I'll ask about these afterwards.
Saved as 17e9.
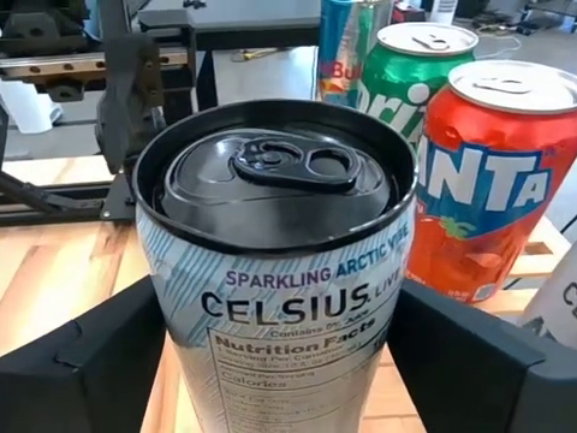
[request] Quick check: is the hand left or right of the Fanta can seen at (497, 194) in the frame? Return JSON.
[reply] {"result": "left"}
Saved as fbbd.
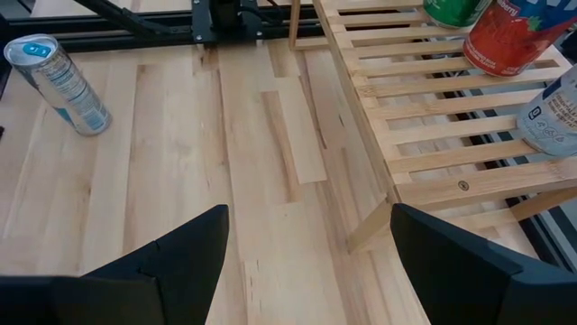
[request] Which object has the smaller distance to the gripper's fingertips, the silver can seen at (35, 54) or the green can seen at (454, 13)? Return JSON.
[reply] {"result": "green can"}
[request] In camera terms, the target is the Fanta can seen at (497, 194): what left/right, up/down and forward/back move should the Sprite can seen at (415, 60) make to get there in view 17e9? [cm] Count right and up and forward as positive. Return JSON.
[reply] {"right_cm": 1.6, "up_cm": -7.6, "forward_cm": -4.3}
